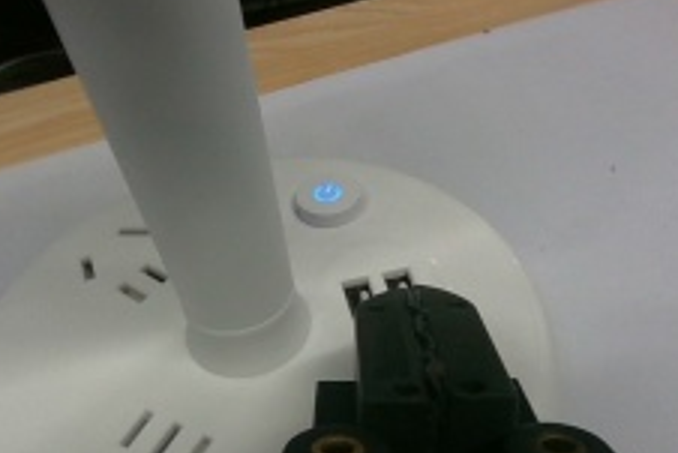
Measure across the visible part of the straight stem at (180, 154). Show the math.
Actual span ≈ 2.1 cm
Endpoints: (125, 178), (258, 122)
Span in pixels = √((258 - 125)² + (178 - 122)²) = 144 px
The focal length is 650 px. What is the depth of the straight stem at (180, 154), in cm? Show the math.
Distance = focal length × actual span / span in pixels = 650 × 2.1 / 144 = 9.5 cm
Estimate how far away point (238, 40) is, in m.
0.082
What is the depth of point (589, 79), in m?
0.227
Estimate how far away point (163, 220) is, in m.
0.098
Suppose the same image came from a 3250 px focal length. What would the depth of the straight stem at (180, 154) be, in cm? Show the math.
Distance = focal length × actual span / span in pixels = 3250 × 2.1 / 144 = 47.4 cm
